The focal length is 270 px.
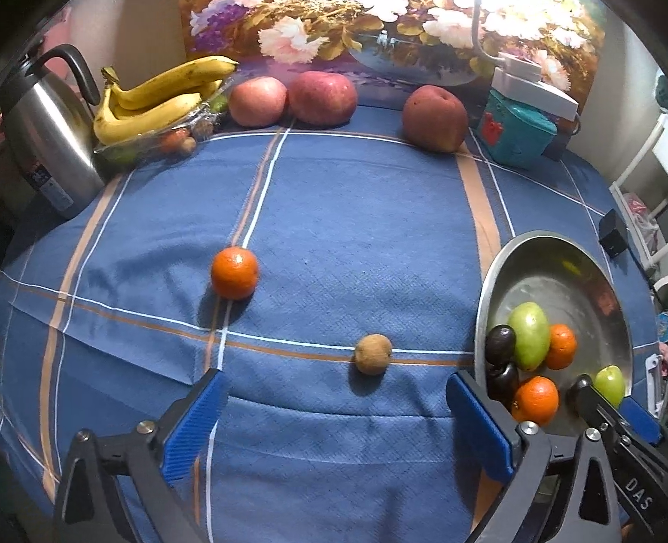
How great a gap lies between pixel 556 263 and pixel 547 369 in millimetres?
103

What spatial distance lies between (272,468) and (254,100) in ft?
1.125

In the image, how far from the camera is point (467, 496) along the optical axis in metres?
0.117

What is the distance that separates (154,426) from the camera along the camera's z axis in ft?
0.192

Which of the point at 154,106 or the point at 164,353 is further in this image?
the point at 154,106

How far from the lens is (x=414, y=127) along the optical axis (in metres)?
0.243

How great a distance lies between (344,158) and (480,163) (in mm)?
162

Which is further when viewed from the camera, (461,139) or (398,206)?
(461,139)

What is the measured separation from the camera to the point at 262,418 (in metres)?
0.146

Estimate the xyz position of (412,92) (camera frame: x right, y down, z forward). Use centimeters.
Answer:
(10.2, -24.2, 28.1)

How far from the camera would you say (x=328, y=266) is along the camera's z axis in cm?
19.4

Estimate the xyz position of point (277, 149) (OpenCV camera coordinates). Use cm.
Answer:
(-5.9, -13.0, 25.4)

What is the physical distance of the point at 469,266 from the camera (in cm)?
19.4

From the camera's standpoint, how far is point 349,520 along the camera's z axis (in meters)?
0.113

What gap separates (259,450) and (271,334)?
0.080 meters

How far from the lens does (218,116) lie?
259 millimetres

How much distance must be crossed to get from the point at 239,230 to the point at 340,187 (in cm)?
9.6

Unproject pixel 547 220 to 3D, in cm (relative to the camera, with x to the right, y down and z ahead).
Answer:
(24.8, -6.6, 22.9)

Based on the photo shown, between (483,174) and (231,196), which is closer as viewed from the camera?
(231,196)

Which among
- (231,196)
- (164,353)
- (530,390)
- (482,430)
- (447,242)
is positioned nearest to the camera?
(482,430)

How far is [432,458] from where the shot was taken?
13.3 cm

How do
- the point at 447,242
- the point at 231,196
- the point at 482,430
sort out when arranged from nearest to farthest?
the point at 482,430 < the point at 447,242 < the point at 231,196

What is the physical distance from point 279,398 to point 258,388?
15 millimetres
